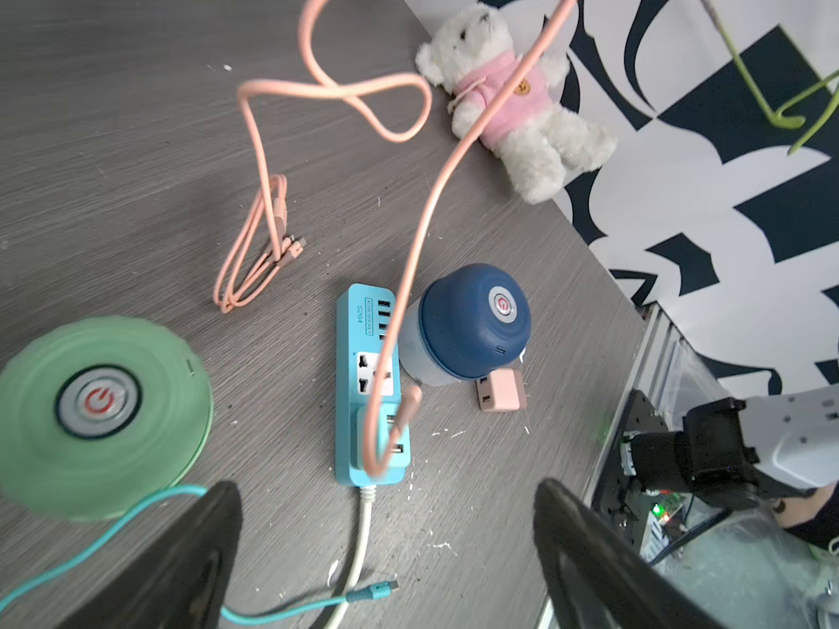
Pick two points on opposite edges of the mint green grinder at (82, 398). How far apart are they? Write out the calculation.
True size ~ 7.5 cm
Edges: (46, 334), (140, 499)
Apparent size = sqrt((140 - 46)**2 + (499 - 334)**2) = 190 px
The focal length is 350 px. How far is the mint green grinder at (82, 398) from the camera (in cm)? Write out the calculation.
Depth = focal length * true size / apparent size = 350 * 7.5 / 190 = 13.8 cm
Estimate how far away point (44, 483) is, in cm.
13.0
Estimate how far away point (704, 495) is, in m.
0.363
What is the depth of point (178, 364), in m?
0.166
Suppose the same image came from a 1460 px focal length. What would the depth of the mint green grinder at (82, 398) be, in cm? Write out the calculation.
Depth = focal length * true size / apparent size = 1460 * 7.5 / 190 = 57.6 cm
